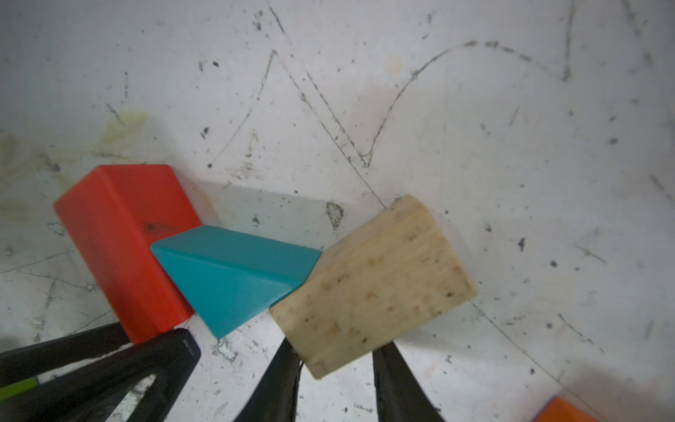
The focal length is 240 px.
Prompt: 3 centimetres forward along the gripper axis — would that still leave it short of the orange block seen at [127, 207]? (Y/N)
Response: N

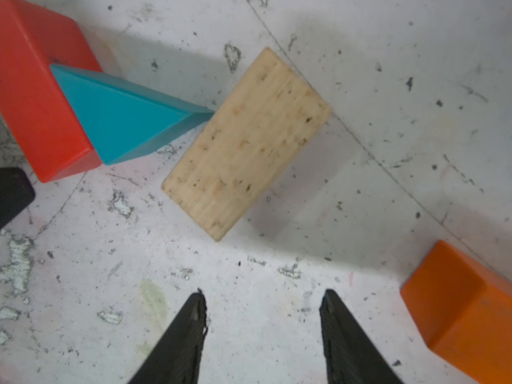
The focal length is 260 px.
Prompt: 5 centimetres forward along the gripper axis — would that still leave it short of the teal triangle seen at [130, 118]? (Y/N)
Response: N

